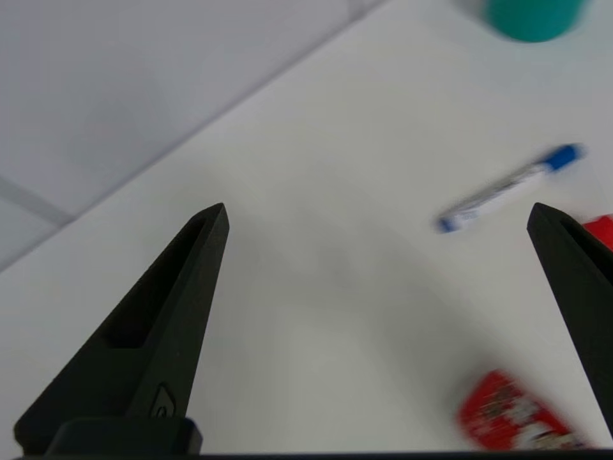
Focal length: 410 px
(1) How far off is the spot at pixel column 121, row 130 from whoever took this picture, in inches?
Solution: approximately 17.1 in
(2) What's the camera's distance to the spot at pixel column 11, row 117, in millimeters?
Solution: approximately 370 mm
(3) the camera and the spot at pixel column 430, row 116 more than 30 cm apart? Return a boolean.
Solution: true
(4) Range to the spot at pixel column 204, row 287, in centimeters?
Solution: approximately 10.4 cm
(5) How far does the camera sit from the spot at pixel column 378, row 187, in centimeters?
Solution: approximately 40.1 cm
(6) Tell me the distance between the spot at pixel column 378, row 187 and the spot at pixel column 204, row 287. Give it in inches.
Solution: approximately 12.5 in
